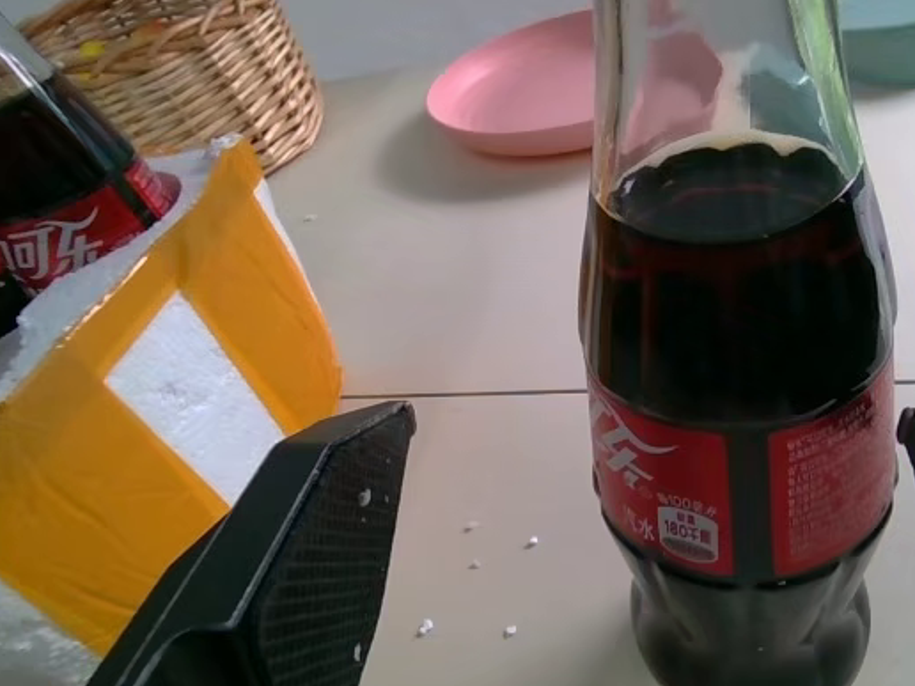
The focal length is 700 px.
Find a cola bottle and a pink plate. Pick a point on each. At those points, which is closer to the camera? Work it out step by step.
Cola bottle: at (738, 284), depth ≈ 9.1 cm
Pink plate: at (484, 89), depth ≈ 46.0 cm
Depths: 9.1 < 46.0
Answer: cola bottle
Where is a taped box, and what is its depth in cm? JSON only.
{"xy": [151, 378], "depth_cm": 18.5}
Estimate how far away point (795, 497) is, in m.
0.10
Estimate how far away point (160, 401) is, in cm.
18.8
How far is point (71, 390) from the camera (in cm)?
16.1
